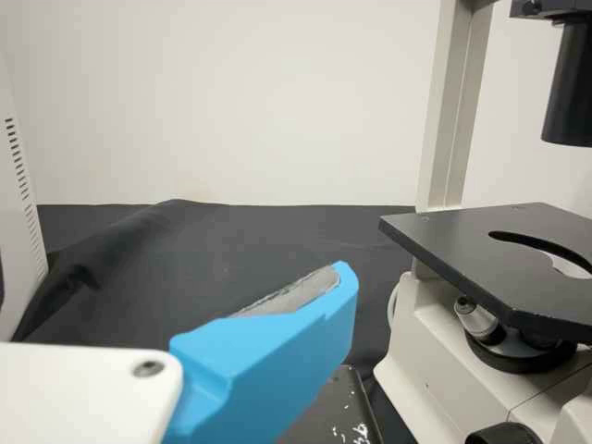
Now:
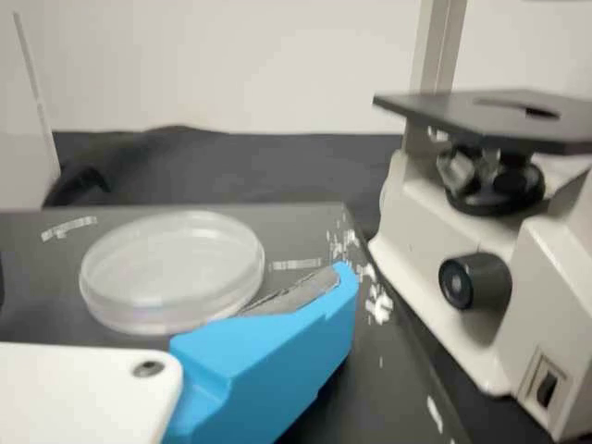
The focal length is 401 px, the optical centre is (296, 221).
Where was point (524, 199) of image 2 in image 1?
[555, 354]
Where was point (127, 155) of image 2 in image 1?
[120, 244]
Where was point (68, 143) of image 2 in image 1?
[59, 222]
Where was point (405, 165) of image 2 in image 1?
[416, 288]
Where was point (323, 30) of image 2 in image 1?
[321, 108]
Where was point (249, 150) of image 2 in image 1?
[248, 229]
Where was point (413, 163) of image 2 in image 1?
[424, 285]
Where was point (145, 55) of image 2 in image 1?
[145, 134]
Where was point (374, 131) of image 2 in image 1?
[375, 204]
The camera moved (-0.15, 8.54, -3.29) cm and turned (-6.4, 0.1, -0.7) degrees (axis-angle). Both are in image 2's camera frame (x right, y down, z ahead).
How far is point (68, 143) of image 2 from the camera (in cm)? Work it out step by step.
Match in image 1: (59, 222)
Lens distortion: small
With the camera's turn undone = (59, 222) rotated by (6.4, -0.1, 0.7) degrees = (57, 174)
Shift in y = 174 - 143 = 31 px
Pixels from centre = 174 - 221 = -47 px
Depth = (focal length × move down - pixels from centre × move ahead) / shift = (401 × 8.54 - (-47) × (-3.29)) / 31 = (3424.54 - 154.63) / 31 = 3269.91 / 31 = 105.5 cm
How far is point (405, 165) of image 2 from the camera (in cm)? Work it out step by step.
Match in image 1: (416, 288)
Lens distortion: small
With the camera's turn undone = (416, 288) rotated by (6.4, -0.1, 0.7) degrees = (413, 244)
Shift in y = 244 - 165 = 79 px
Pixels from centre = 244 - 221 = 23 px
Depth = (focal length × move down - pixels from centre × move ahead) / shift = (401 × 8.54 - 23 × (-3.29)) / 79 = (3424.54 - (-75.67)) / 79 = 3500.21 / 79 = 44.3 cm
